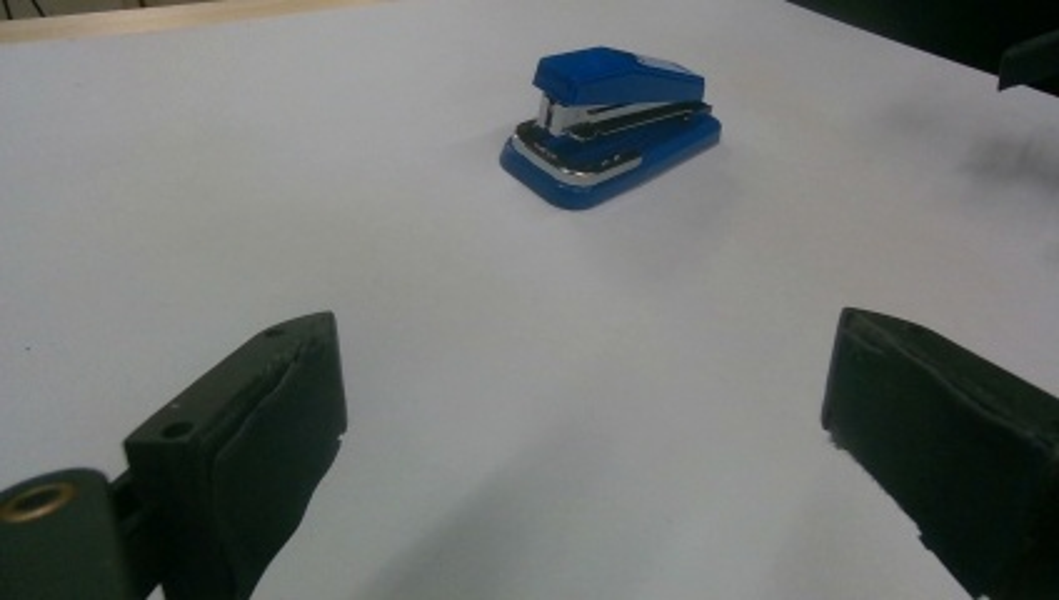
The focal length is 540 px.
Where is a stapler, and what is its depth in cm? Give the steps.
Location: (623, 123)
Edge pixels: (502, 165), (688, 72)
Apparent span = √((688 − 502)² + (165 − 72)²) = 208 px
Real span ≈ 10.8 cm
Distance = focal length × real span ÷ apparent span = 540 × 10.8 ÷ 208 = 28.0 cm
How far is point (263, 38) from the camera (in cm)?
33.6
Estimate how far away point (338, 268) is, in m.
0.21
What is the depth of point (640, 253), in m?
0.24
